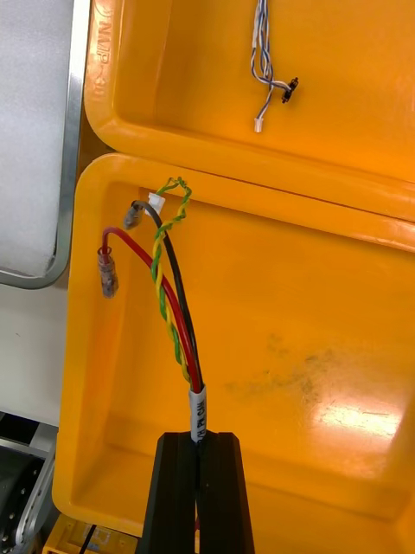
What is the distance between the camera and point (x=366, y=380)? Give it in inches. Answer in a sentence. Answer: It's roughly 11.2 inches from the lens.
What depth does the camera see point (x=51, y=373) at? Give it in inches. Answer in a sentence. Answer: That's 12.8 inches.
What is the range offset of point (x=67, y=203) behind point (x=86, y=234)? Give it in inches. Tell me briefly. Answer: About 1.5 inches.
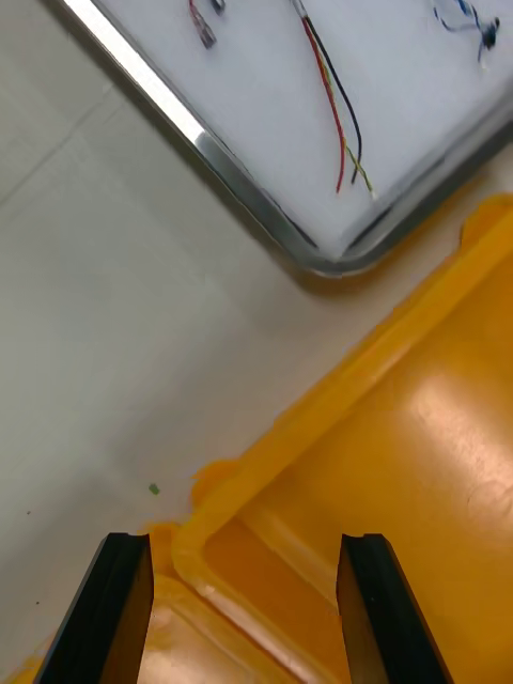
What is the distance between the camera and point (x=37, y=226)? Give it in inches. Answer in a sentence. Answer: It's roughly 10.0 inches from the lens.
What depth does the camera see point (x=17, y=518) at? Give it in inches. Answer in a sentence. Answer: That's 10.6 inches.
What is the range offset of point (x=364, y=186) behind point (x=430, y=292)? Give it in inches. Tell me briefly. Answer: About 2.4 inches.
